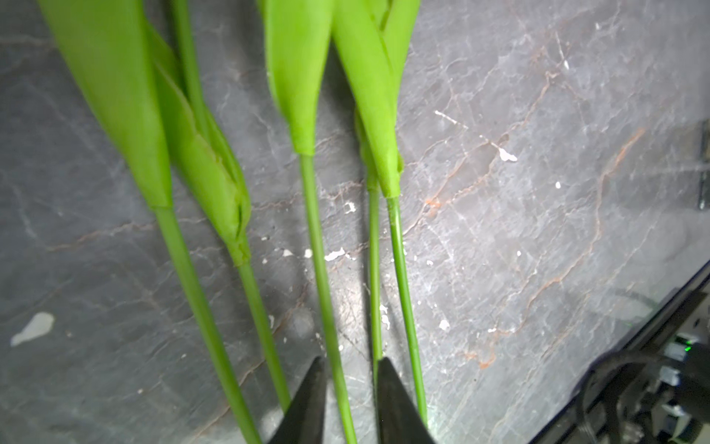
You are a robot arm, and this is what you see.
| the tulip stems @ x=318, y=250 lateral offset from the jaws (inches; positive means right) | -0.6 |
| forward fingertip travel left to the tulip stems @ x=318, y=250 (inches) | 1.1 |
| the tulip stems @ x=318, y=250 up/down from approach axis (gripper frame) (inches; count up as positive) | +1.2 |
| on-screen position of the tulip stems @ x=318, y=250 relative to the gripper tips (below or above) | above |
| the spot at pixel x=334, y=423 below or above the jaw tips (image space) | below |
